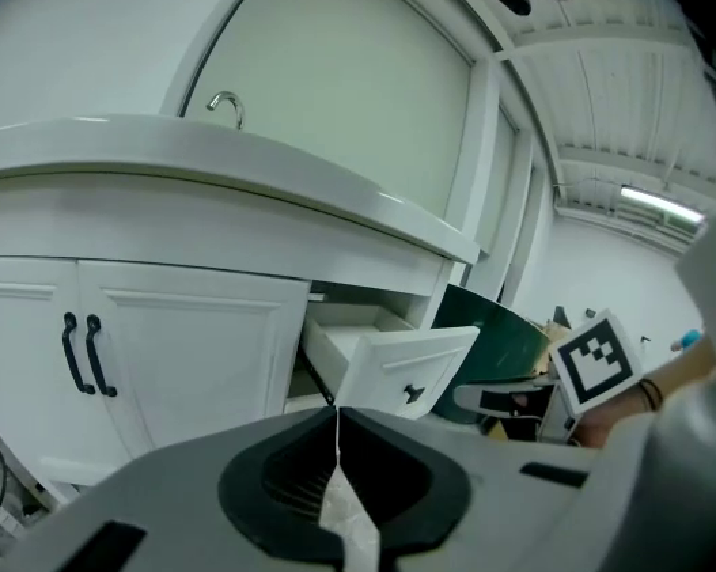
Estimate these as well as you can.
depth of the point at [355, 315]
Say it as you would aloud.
Fifty-one centimetres
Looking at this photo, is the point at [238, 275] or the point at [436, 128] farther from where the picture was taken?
The point at [436, 128]
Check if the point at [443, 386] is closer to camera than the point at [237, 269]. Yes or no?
No
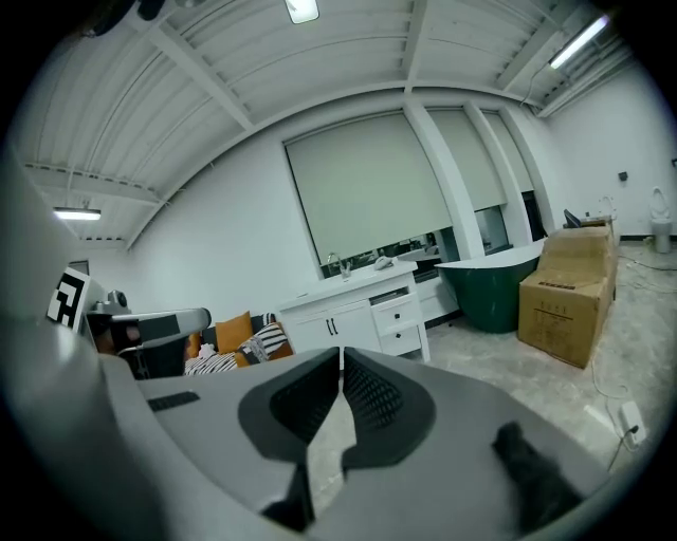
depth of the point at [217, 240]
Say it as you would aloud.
One hundred seventy-one centimetres
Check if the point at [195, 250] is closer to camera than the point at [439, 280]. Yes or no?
No
